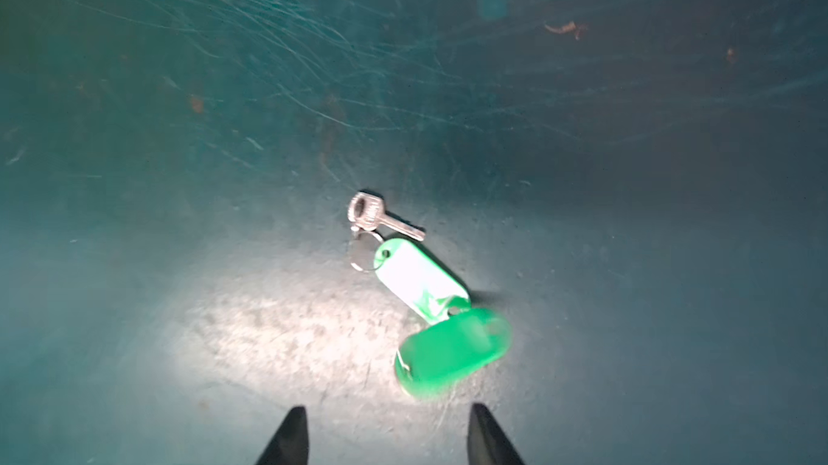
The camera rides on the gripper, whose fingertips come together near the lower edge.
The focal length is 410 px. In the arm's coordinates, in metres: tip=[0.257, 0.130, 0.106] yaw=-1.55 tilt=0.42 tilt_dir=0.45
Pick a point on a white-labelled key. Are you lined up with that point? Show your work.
White-labelled key: pixel (368, 216)
Where the gripper would land: (417, 311)
Offset right in the image ≈ -0.023 m
Offset up in the image ≈ 0.041 m
Image right, in the arm's axes = (cos(yaw), sin(yaw)) = (cos(-1.55), sin(-1.55)) = (0.021, -1.000)
Image up, in the arm's axes = (-sin(yaw), cos(yaw)) = (1.000, 0.021)
Move = offset right × image right + offset up × image up = -0.023 × (0.021, -1.000) + 0.041 × (1.000, 0.021) = (0.041, 0.024) m
Goal = tip + move = (0.257, 0.130) + (0.041, 0.024) = (0.298, 0.154) m
Distance to move = √(0.041² + 0.024²) = 0.048 m
Lined up (within 0.02 m)? 0.048 ≥ 0.02, so no
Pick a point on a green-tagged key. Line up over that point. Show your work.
Green-tagged key: pixel (409, 272)
Where the gripper would land: (417, 311)
Offset right in the image ≈ -0.004 m
Offset up in the image ≈ 0.017 m
Image right, in the arm's axes = (cos(yaw), sin(yaw)) = (cos(-1.55), sin(-1.55)) = (0.021, -1.000)
Image up, in the arm's axes = (-sin(yaw), cos(yaw)) = (1.000, 0.021)
Move = offset right × image right + offset up × image up = -0.004 × (0.021, -1.000) + 0.017 × (1.000, 0.021) = (0.017, 0.004) m
Goal = tip + move = (0.257, 0.130) + (0.017, 0.004) = (0.274, 0.134) m
Distance to move = √(0.017² + 0.004²) = 0.017 m
Lined up before moving (within 0.02 m)? 0.017 < 0.02, so yes
